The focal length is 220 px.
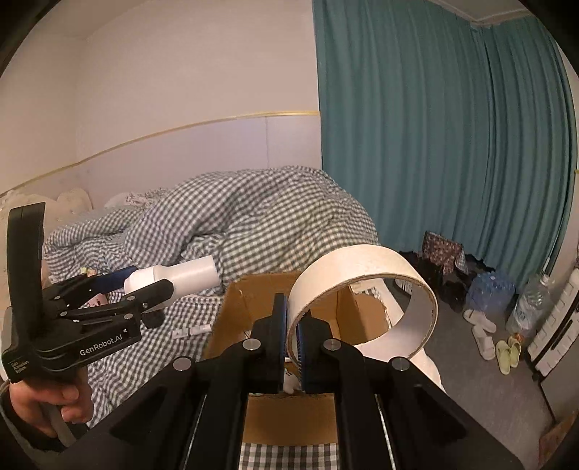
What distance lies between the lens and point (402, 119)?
48.54 inches

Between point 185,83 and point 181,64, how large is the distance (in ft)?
0.53

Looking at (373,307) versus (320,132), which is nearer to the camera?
(373,307)

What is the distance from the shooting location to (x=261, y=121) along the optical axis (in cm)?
122.1

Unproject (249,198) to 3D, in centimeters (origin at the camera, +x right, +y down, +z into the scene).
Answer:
(-11.7, -12.9, 63.4)

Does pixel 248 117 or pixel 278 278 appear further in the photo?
pixel 248 117

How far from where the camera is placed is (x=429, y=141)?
130.4 cm

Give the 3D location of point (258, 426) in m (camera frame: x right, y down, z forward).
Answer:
(-0.041, 0.242, 0.218)

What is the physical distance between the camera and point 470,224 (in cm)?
155.9

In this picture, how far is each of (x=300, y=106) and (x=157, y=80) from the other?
40.53 inches

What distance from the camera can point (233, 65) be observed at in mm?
1040

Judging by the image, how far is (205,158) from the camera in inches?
51.41

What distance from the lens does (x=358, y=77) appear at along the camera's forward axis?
112.4 cm

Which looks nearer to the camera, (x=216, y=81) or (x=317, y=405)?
(x=317, y=405)

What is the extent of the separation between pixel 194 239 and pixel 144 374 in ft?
1.28

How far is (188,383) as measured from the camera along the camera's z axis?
0.186 feet

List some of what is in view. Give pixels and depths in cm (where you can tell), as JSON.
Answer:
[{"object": "white tube", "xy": [195, 329], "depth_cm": 50.6}, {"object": "bottle", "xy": [181, 275], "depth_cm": 18.9}, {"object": "wide white ring", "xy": [366, 260]}]

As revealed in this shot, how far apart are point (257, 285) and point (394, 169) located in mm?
1394
